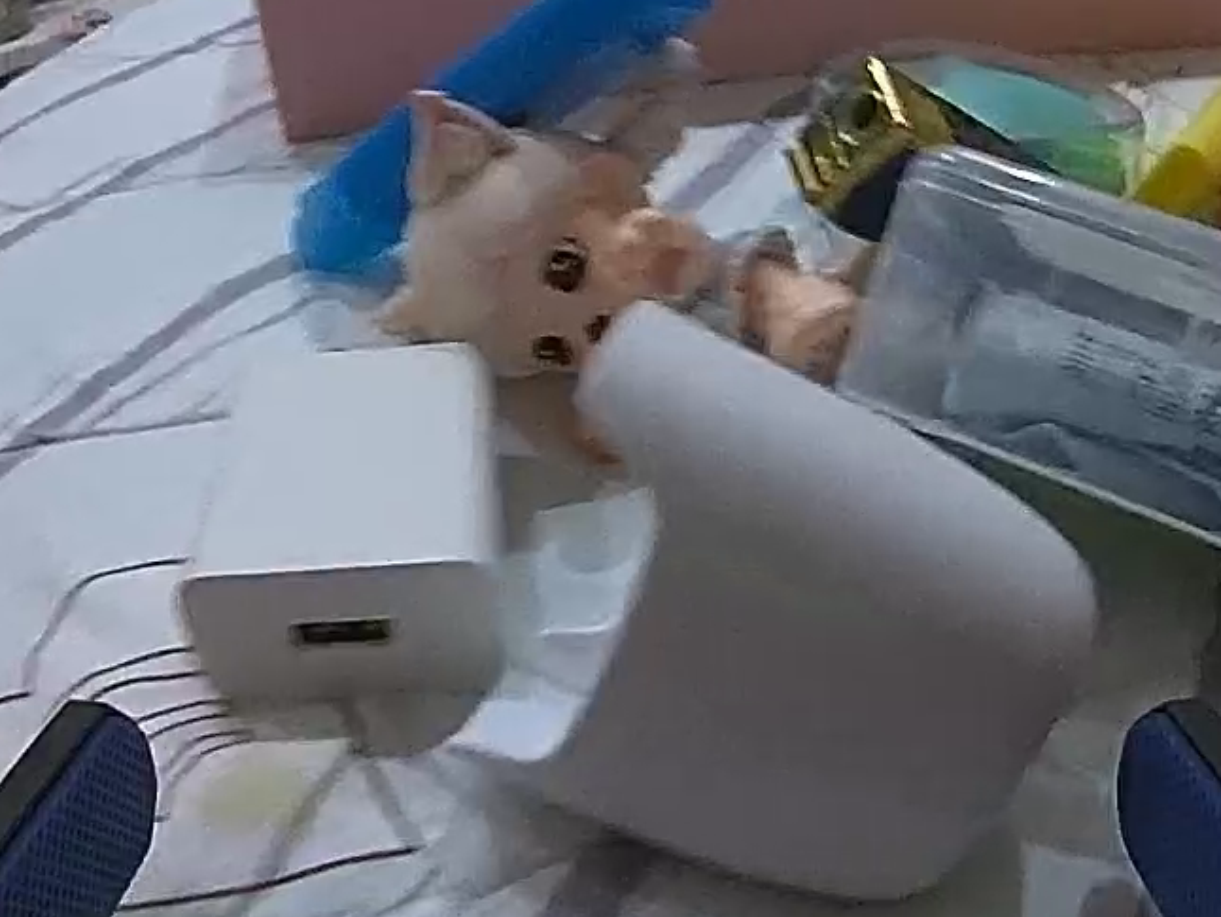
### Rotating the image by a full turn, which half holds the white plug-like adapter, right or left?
left

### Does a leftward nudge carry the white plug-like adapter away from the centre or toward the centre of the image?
away from the centre

